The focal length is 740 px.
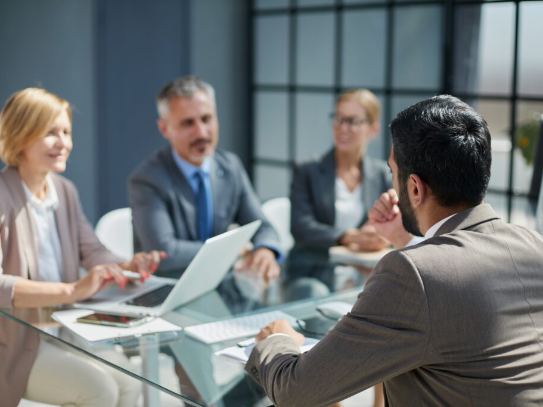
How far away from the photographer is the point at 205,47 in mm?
5624

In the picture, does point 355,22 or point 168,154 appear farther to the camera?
point 355,22

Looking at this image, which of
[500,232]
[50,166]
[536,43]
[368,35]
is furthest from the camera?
[368,35]

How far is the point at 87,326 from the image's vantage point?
6.61 ft

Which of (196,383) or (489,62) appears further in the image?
(489,62)

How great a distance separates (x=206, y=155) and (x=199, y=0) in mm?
2879

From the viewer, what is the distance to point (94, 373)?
2.14 metres

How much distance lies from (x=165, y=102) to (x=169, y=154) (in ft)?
0.70

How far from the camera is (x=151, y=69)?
17.5 feet

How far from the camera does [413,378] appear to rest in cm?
147

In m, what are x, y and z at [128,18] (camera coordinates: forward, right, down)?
(5.15, -1.00, -1.30)

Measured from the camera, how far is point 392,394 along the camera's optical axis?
1527mm

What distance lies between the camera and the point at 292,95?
568 cm

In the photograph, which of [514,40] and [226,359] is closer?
[226,359]

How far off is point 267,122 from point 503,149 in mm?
2089

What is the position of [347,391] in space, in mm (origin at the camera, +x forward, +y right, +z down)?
(1436, 149, 367)

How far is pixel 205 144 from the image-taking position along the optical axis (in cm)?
297

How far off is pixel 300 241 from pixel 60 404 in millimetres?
1384

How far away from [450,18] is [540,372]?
11.4ft

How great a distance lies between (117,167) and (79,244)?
273 cm

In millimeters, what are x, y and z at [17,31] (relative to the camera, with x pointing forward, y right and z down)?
(4643, -1604, -1085)

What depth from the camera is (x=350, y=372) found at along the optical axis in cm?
142

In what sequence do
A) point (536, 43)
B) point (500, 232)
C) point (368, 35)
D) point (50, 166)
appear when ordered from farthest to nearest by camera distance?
1. point (368, 35)
2. point (536, 43)
3. point (50, 166)
4. point (500, 232)
